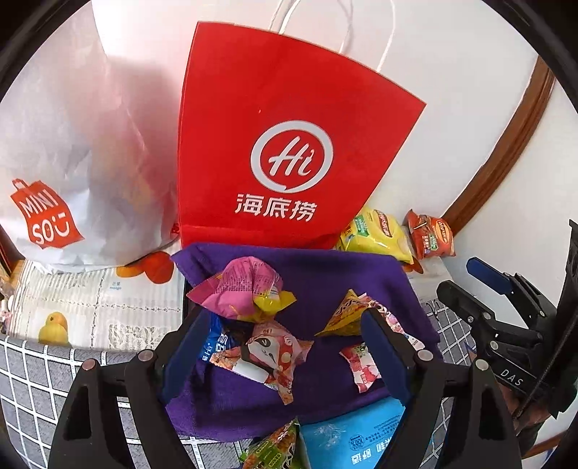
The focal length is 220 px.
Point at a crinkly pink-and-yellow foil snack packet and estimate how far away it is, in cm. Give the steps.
Location: (241, 291)
Edge pixels: (223, 271), (260, 323)
Span in pixels = √((260 − 223)² + (323 − 271)²) = 64 px
Real span ≈ 6.2 cm
Depth = focal length × real span / span in pixels = 220 × 6.2 / 64 = 21.3 cm
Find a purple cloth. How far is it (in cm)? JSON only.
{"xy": [326, 275], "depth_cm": 31.9}
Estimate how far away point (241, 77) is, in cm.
13.3
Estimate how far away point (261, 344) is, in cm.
17.7
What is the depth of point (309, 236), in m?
0.301
